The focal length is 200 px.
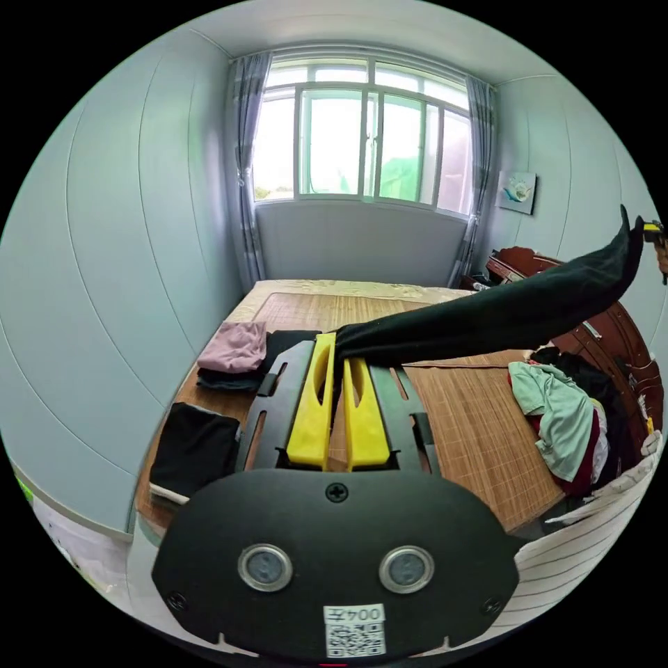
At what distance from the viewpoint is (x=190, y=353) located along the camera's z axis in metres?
1.593

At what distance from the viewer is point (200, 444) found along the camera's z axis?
51.0 centimetres

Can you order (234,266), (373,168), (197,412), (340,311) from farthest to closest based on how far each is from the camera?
(234,266) > (373,168) > (340,311) > (197,412)

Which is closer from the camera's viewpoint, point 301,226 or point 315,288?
point 315,288

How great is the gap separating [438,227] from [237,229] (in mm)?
2619

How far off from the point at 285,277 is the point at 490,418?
8.769 feet

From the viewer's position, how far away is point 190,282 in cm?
151.4

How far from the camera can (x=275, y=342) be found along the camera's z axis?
891mm

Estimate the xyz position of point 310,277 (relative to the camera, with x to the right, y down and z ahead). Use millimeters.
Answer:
(-368, -842, 2568)

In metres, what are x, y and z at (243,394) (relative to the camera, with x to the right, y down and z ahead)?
(-0.418, 0.244, 0.790)

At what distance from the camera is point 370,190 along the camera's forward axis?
2011 millimetres

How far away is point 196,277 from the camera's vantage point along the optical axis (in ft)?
5.228

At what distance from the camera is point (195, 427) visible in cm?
54.5

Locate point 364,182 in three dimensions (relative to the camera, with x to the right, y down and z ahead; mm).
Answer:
(325, -1923, 1947)

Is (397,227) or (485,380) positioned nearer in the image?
(485,380)

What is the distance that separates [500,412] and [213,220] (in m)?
2.908

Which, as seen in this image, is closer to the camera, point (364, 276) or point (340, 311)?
point (340, 311)

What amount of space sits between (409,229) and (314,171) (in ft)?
4.617

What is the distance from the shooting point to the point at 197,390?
75.1 centimetres

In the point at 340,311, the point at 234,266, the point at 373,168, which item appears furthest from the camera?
the point at 234,266

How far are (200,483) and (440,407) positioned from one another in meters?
0.951

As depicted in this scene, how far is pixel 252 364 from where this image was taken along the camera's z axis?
742 mm

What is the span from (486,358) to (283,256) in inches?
97.75
